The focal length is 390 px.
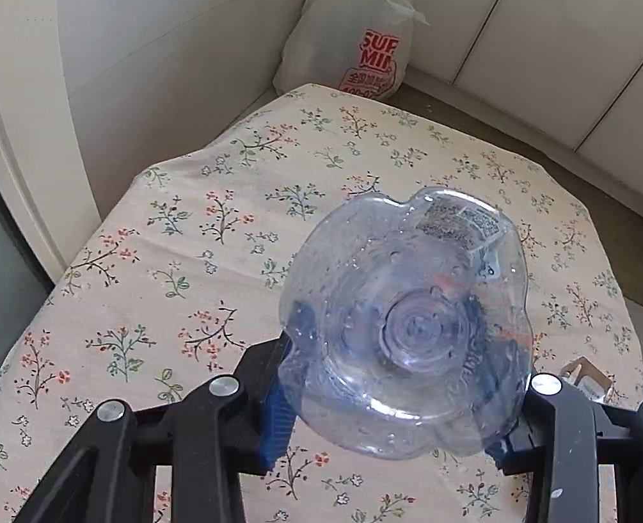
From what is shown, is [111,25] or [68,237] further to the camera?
[111,25]

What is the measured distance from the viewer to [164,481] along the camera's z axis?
225 mm

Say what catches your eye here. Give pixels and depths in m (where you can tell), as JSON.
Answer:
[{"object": "clear plastic bottle", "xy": [406, 322]}, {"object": "floral table", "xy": [189, 278], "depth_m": 0.318}]

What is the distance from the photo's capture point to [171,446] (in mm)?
73

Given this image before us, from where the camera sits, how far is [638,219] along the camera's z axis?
3.118ft

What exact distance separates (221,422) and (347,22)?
804 mm

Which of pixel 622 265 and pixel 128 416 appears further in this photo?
pixel 622 265

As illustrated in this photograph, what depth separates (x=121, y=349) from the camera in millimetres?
273

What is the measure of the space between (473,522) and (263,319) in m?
0.24

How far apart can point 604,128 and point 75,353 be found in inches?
46.00

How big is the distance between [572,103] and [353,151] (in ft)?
2.48

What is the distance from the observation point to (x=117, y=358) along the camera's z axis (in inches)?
10.55

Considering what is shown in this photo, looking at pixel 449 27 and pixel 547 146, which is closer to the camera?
pixel 449 27

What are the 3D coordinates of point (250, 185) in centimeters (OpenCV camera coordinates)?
(-7.2, -7.4, 38.4)

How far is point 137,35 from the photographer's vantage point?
38.8cm

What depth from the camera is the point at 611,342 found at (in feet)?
1.20

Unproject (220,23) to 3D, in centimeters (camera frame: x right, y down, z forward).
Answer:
(-17.6, -36.9, 53.4)

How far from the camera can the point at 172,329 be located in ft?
0.96
